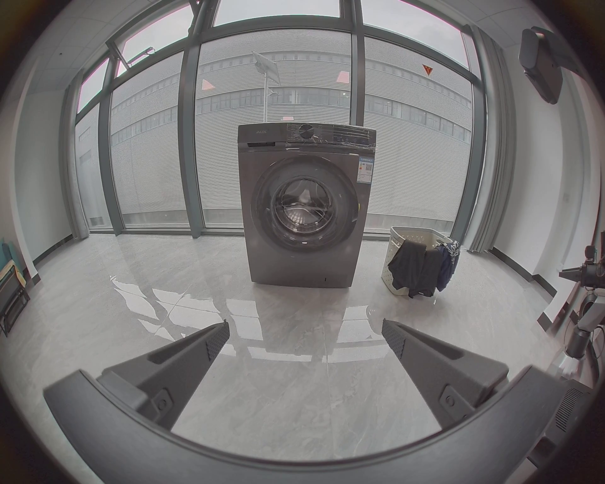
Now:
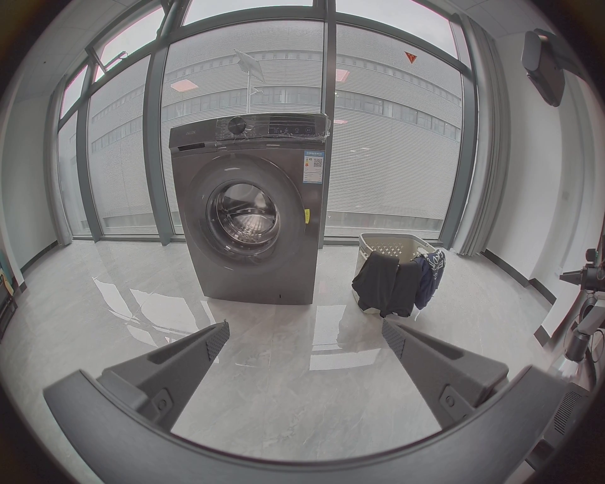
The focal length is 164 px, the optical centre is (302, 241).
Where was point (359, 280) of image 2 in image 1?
[394, 263]
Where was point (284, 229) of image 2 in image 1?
[339, 221]
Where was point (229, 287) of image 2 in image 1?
[279, 272]
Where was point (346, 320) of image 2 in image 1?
[380, 300]
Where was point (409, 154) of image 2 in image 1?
[425, 159]
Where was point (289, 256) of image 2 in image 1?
[339, 242]
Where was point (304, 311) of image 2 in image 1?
[345, 293]
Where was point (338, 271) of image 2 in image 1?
[366, 261]
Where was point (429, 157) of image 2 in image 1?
[442, 161]
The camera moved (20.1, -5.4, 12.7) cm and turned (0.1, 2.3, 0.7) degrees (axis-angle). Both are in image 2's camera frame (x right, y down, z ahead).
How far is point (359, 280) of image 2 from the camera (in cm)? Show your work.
Same point in image 1: (394, 263)
Lens distortion: too large to triangulate
Estimated depth ≈ 64.7 cm
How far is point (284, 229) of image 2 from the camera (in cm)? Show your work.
Same point in image 1: (339, 221)
Lens distortion: small
Corrected for the turn = (339, 221) rotated by (-0.1, -2.3, -0.7) degrees = (332, 221)
Parallax in x = 332 - 284 = 48 px
Pixels from centre = 332 - 302 = 30 px
Depth = (focal length * move right - pixels from centre * move ahead) / parallax = (164 * 20.1 - 30 * 12.7) / 48 = (3296.4 - 381) / 48 = 2915.4 / 48 = 60.7 cm
